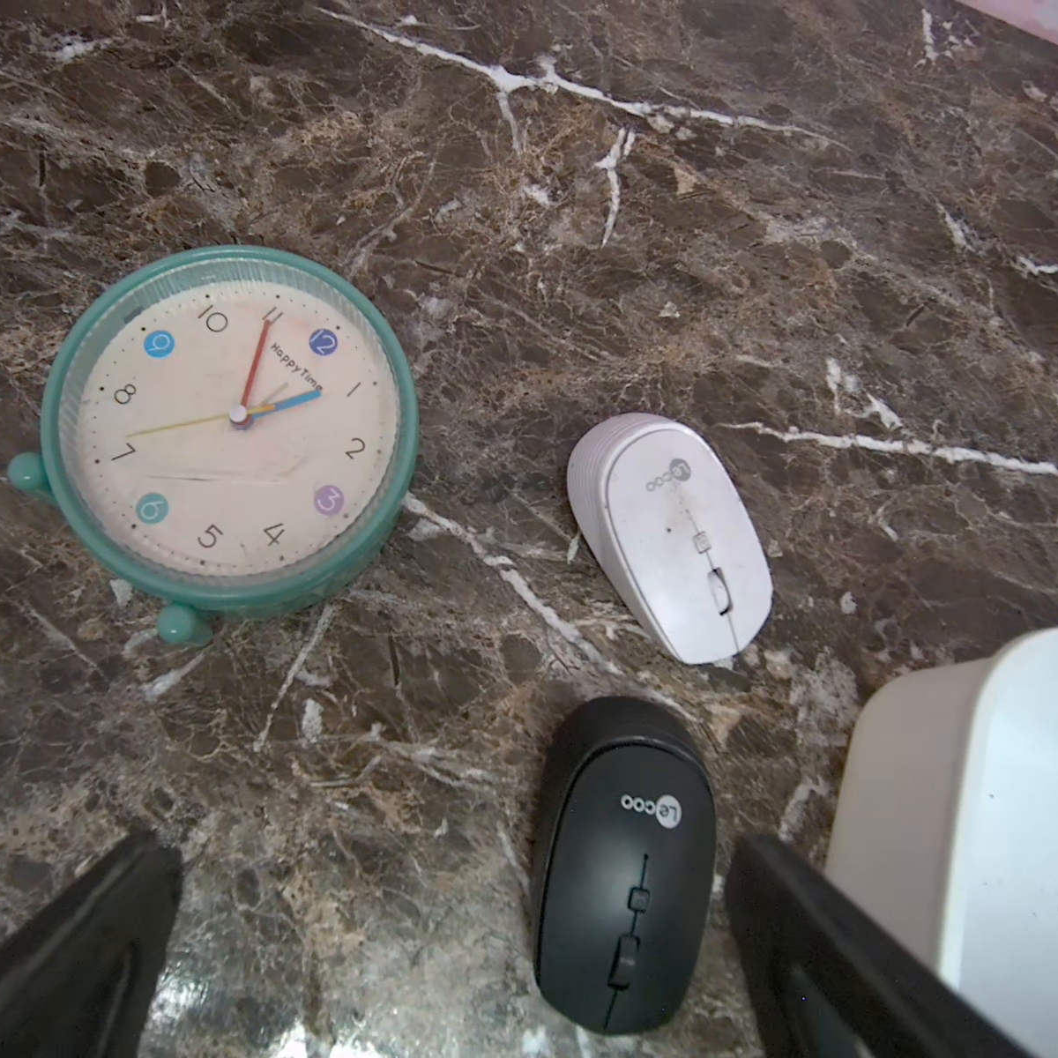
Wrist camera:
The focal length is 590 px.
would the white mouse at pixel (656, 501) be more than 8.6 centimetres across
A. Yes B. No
B
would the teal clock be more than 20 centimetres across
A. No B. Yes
A
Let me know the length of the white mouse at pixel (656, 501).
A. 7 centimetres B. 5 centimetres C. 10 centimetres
C
